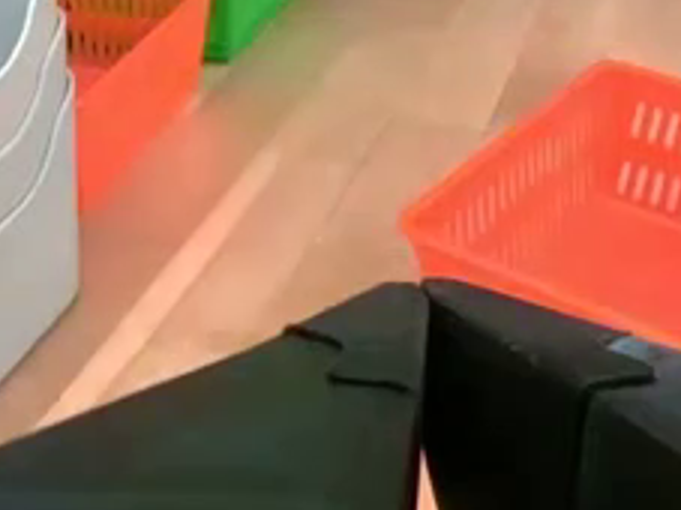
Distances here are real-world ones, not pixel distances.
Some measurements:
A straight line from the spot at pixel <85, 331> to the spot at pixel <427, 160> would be 0.18 metres long.
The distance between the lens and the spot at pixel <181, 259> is 0.38 metres.
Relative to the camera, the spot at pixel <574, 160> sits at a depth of 0.39 metres.
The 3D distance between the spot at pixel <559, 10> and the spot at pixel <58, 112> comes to 0.39 metres.
